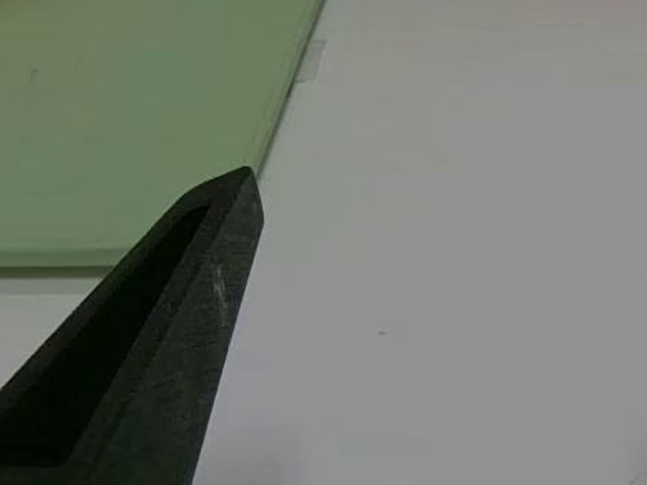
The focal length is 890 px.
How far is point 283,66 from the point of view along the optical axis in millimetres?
354

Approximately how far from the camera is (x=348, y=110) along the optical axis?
329mm

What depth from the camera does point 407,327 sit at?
0.25m

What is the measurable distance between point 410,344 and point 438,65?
0.463 feet

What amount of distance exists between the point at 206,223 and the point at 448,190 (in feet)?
0.60

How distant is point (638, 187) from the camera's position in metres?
0.27

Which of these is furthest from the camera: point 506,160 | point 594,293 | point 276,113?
point 276,113

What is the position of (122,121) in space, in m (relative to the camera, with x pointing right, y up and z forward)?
(-0.069, 0.044, 0.343)

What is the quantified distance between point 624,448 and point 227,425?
9.9cm

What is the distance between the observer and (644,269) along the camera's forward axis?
9.66 inches

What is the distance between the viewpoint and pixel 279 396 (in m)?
0.24

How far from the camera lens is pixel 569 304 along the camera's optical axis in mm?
242

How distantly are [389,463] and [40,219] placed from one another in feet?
0.49

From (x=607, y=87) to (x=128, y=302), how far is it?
0.26 metres

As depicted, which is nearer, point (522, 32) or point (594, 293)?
point (594, 293)

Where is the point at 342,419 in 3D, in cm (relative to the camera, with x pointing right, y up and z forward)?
(0.6, -4.4, 22.8)

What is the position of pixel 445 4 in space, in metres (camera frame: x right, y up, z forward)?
(0.052, 0.102, 0.378)

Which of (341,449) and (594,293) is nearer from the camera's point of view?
(341,449)

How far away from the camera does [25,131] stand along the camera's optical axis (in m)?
0.35

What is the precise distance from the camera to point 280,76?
348 mm

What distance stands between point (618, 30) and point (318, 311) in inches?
7.04

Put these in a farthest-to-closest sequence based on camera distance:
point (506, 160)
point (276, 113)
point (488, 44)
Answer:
point (488, 44) > point (276, 113) > point (506, 160)

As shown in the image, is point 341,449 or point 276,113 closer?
point 341,449
